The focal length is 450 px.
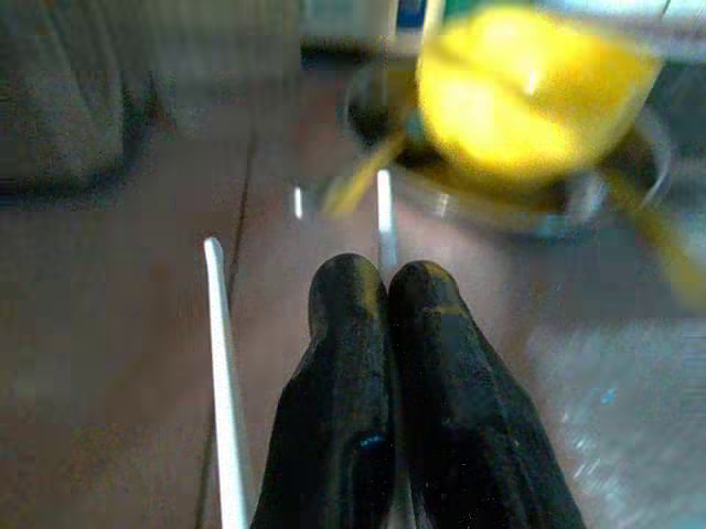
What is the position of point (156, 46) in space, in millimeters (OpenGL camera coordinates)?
(-99, 108, -220)

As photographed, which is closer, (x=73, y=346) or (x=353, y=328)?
(x=353, y=328)

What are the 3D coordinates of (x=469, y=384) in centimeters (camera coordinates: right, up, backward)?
(1.6, -1.6, -6.1)

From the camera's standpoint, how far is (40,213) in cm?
19.6

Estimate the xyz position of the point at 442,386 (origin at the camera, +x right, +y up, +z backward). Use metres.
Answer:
(0.012, -0.017, -0.062)

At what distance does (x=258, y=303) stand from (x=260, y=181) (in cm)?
7.5

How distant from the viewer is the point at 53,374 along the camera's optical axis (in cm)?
14.8

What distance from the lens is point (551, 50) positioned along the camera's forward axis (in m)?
0.209

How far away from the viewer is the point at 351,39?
11.61 inches

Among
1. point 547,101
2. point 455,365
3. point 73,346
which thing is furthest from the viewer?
point 547,101

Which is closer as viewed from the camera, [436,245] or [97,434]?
[97,434]

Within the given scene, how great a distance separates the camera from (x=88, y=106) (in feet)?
0.607

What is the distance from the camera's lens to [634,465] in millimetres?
126

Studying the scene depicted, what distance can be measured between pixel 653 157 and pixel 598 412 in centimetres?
14.4

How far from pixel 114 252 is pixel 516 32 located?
211mm

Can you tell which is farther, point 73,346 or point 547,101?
point 547,101

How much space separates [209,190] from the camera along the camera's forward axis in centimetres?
21.4

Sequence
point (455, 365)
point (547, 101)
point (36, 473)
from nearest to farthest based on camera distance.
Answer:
point (455, 365) → point (36, 473) → point (547, 101)

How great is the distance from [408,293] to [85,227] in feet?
0.548

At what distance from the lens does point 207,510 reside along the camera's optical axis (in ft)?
0.407

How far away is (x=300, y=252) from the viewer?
7.49 inches

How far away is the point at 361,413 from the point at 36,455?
125 millimetres

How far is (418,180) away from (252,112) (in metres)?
0.119
